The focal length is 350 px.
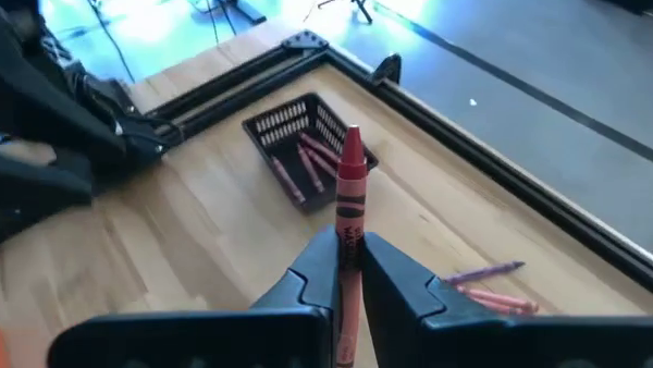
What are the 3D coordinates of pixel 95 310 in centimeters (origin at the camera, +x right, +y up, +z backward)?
(-25.0, -13.7, -37.6)

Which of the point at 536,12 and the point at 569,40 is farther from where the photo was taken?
the point at 536,12

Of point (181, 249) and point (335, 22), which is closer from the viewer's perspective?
point (181, 249)

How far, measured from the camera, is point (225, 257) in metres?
0.406

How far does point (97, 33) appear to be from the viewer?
2.350m

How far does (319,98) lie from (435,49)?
1848 mm

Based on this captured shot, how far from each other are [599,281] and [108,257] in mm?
547

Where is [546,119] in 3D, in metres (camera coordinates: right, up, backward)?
(1.061, 0.312, -1.697)

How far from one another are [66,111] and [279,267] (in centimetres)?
27.4

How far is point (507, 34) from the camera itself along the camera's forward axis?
212.8 cm

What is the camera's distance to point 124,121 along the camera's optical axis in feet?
1.611

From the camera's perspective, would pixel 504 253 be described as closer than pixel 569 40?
Yes

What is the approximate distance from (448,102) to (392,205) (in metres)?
1.522

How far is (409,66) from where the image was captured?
198.6 centimetres

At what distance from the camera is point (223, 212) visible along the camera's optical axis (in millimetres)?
442

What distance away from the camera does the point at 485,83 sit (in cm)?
187.0

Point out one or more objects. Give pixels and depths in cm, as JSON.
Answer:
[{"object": "red crayon", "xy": [349, 195], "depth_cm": 9.8}]

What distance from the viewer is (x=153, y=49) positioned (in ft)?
7.270
